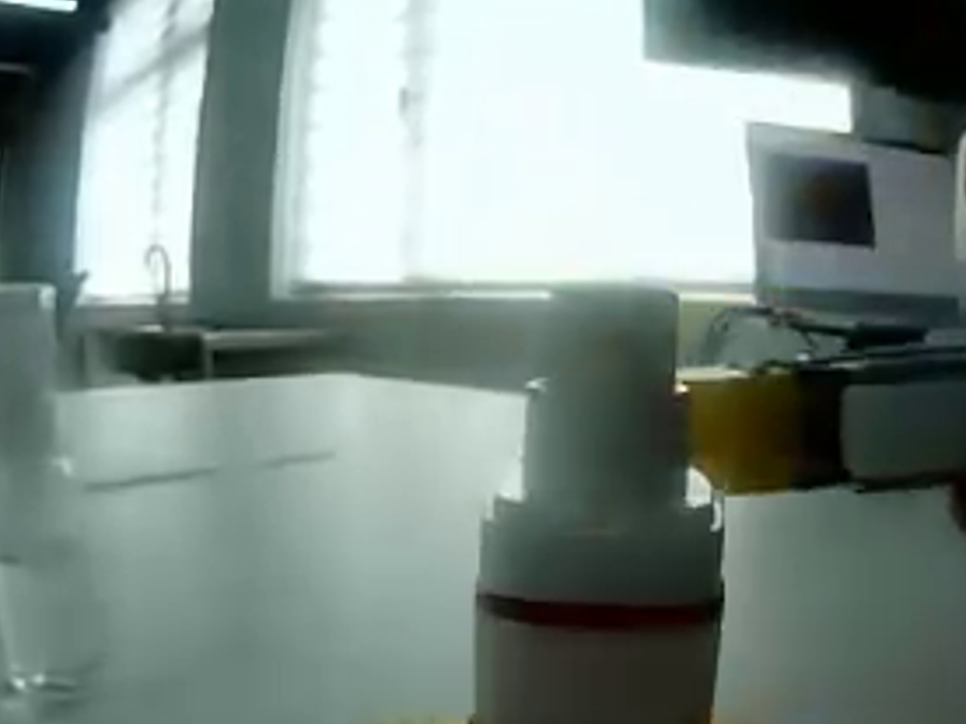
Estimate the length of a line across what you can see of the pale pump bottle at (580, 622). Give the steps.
Real span ≈ 3.1 cm
Edges: (477, 619), (718, 628)
Span in the image = √((718 − 477)² + (628 − 619)²) = 241 px
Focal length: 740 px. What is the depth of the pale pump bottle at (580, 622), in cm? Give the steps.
Distance from the camera = focal length × real span ÷ span in the image = 740 × 3.1 ÷ 241 = 9.5 cm
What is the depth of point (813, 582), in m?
0.326
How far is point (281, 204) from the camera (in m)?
2.179
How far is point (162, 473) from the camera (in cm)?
51.7
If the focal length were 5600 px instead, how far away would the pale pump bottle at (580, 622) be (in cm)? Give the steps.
Distance from the camera = focal length × real span ÷ span in the image = 5600 × 3.1 ÷ 241 = 72.0 cm
